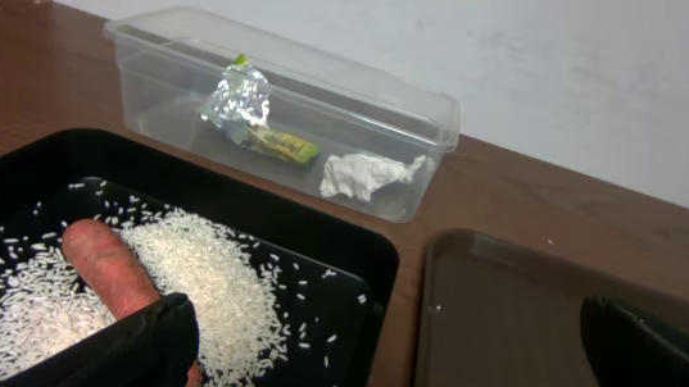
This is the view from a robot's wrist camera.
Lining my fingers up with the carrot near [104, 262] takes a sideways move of one hundred sixty-eight millimetres left.
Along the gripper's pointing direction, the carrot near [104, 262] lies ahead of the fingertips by one hundred twenty-five millimetres.
